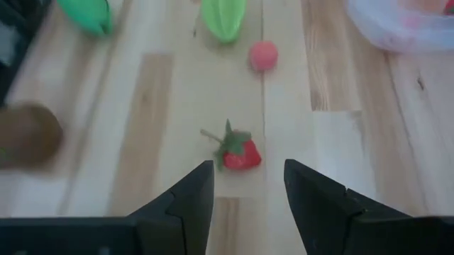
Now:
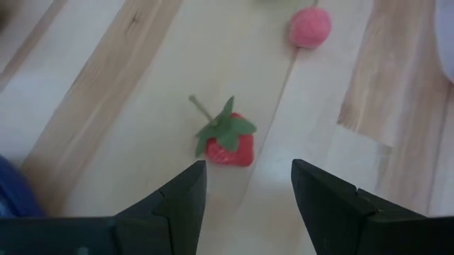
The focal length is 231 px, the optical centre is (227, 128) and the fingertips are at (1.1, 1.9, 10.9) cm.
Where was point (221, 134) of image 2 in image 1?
[230, 147]
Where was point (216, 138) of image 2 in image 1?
[227, 150]
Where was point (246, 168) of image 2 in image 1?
[259, 166]
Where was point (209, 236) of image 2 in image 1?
[247, 234]
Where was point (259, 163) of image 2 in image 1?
[267, 158]
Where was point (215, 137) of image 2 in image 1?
[226, 150]
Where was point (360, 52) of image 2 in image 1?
[307, 54]
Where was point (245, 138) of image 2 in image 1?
[248, 143]
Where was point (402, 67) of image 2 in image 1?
[343, 50]
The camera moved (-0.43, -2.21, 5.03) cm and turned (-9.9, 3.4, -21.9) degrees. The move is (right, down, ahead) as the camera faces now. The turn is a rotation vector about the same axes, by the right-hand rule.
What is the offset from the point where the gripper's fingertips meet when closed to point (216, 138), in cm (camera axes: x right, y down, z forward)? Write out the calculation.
Same point in image 1: (227, 150)
Lens distortion: small
Corrected for the turn = (227, 150) rotated by (9.9, -3.4, 21.9) degrees = (213, 107)
Shift in y = 107 − 138 = -31 px
Pixels from centre = 107 − 128 = -21 px
Depth = (focal length × move down − pixels from centre × move ahead) / shift = (231 × (-2.21) − (-21) × 5.03) / (-31) = (-510.51 − (-105.63)) / (-31) = -404.88 / (-31) = 13.1 cm
Right of the camera = (x − centre x) × depth / focal length = (216 − 227) × 13.1 / 231 = -0.6 cm
Down from the camera = (y − centre y) × depth / focal length = (138 − 128) × 13.1 / 231 = 0.6 cm
From the fingertips = (right, down, depth) − fingertips = (-0.6, 0.6, 13.1) − (1.1, 1.9, 10.9) = (-1.7, -1.3, 2.2) cm
Between the fingers? no
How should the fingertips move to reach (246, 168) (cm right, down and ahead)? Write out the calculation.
Same point in image 1: (259, 166)
Lens distortion: small
Corrected for the turn = (259, 166) rotated by (9.9, -3.4, 21.9) degrees = (236, 133)
Shift in y = 133 − 168 = -35 px
Pixels from centre = 133 − 128 = 5 px
Depth = (focal length × move down − pixels from centre × move ahead) / shift = (231 × (-2.21) − 5 × 5.03) / (-35) = (-510.51 − 25.15) / (-35) = -535.66 / (-35) = 15.3 cm
Right of the camera = (x − centre x) × depth / focal length = (246 − 227) × 15.3 / 231 = 1.3 cm
Down from the camera = (y − centre y) × depth / focal length = (168 − 128) × 15.3 / 231 = 2.6 cm
From the fingertips = (right, down, depth) − fingertips = (1.3, 2.6, 15.3) − (1.1, 1.9, 10.9) = (0.2, 0.7, 4.4) cm
Between the fingers? no
